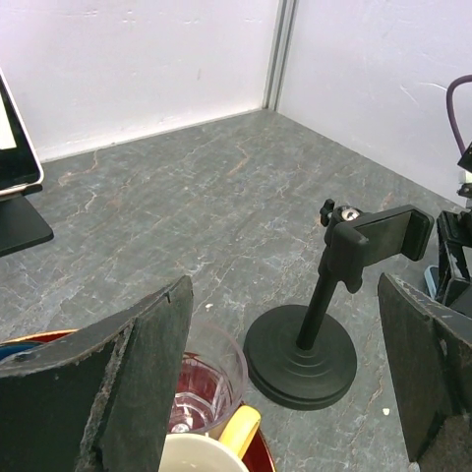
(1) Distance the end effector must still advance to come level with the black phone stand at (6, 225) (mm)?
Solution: ~203 mm
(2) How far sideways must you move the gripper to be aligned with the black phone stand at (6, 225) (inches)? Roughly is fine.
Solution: 13 in to the left
